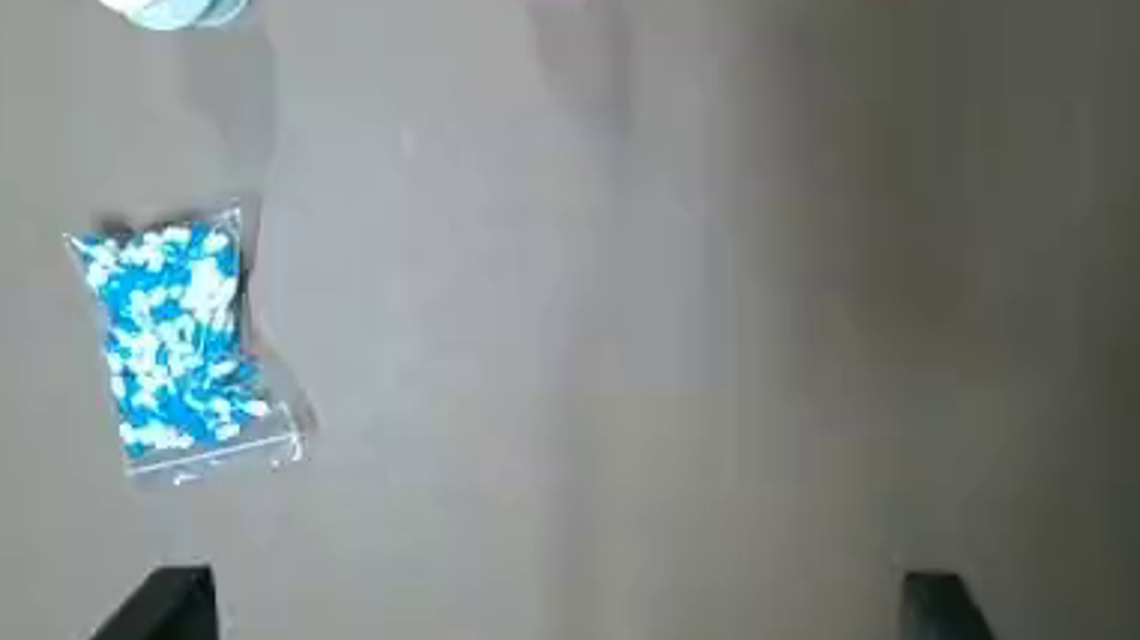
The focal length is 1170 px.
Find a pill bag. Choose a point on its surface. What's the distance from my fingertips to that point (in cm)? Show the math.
Where the fingertips would meet: at (566, 590), depth: about 15.6 cm
Pill bag: at (192, 393), depth: about 58.8 cm
Forward = object depth - fingertip depth = 58.8 - 15.6 = 43.2 cm
Right of the fingertips: about -21.2 cm
Down from the fingertips: about 4.1 cm
Distance = sqrt(forward^2 + right^2 + down^2) = sqrt(43.2^2 + (-21.2)^2 + 4.1^2) = 48.3 cm
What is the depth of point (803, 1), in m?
0.562
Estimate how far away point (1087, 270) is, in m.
0.588
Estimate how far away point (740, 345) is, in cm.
59.4
